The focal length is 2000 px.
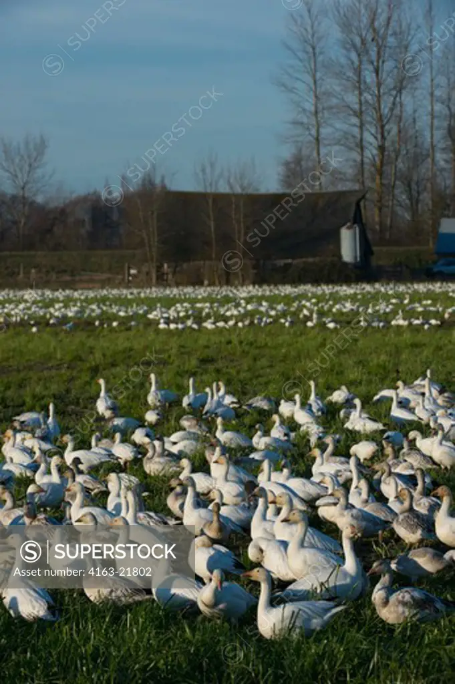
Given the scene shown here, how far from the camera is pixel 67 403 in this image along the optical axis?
2636cm

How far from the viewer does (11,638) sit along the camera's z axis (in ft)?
33.1

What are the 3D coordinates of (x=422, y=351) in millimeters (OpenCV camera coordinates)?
(3228, 149, 33031)

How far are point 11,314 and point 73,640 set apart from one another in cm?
4280

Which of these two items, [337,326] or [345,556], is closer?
[345,556]

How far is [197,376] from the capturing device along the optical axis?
2961 cm

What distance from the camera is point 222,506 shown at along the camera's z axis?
14773 millimetres

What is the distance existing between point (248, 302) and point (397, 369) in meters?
28.3

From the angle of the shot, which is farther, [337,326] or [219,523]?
[337,326]

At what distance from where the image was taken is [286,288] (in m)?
75.1

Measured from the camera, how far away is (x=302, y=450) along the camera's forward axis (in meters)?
19.6

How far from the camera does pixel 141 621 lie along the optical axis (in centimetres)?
1016

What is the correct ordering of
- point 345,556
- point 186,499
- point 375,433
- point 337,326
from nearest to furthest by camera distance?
point 345,556 < point 186,499 < point 375,433 < point 337,326

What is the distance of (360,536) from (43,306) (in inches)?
1806

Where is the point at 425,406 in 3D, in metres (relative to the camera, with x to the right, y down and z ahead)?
(2.20, 0.72, 22.17)

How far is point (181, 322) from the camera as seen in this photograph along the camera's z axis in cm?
4569

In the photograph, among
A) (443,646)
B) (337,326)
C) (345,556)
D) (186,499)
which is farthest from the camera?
(337,326)

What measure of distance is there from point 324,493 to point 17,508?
2490mm

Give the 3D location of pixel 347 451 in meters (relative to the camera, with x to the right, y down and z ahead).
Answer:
(1.18, 1.07, 19.62)

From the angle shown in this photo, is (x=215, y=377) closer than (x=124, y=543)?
No

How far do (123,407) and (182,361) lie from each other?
286 inches

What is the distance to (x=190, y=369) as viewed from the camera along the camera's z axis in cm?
3084

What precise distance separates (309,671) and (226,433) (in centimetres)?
1116
